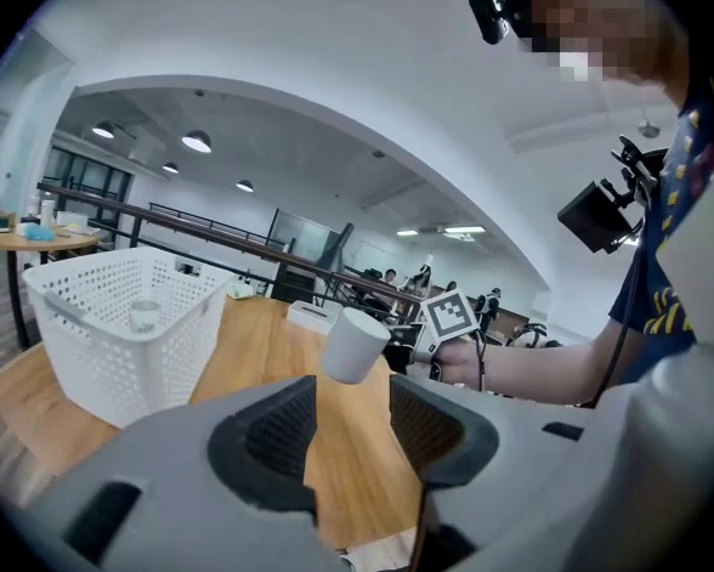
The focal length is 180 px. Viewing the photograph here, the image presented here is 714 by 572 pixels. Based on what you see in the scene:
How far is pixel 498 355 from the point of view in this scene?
0.735ft

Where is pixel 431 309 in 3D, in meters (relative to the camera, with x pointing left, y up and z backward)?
(-0.111, -0.034, -0.262)

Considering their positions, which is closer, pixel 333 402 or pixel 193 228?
pixel 333 402

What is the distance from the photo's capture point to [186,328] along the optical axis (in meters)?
0.184

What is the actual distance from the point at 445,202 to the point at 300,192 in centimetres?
495.7

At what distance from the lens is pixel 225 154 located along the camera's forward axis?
4347mm

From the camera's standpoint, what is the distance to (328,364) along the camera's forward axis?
0.253 metres

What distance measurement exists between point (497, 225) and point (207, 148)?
432.8 cm

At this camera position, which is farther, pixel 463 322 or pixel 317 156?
pixel 317 156

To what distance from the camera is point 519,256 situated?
2.264 meters

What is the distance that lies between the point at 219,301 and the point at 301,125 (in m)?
4.460

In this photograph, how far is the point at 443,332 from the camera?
243mm

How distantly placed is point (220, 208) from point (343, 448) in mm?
7509

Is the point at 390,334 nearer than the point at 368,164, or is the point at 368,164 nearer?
the point at 390,334

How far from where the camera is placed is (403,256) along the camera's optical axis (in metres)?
6.872

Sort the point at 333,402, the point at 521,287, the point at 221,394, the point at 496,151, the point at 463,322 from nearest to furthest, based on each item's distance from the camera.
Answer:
the point at 463,322
the point at 221,394
the point at 333,402
the point at 496,151
the point at 521,287

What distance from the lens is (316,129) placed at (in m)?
3.113

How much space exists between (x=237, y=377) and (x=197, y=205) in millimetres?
7442

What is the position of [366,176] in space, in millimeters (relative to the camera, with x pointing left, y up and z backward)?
(-259, 3014, -4616)

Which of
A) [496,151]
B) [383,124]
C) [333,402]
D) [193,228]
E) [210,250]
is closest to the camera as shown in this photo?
[333,402]

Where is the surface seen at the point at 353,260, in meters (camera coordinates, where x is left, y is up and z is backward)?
(0.117, 0.983, -6.988)

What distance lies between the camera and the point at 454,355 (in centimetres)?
24.3

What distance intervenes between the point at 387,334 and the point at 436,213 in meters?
5.556
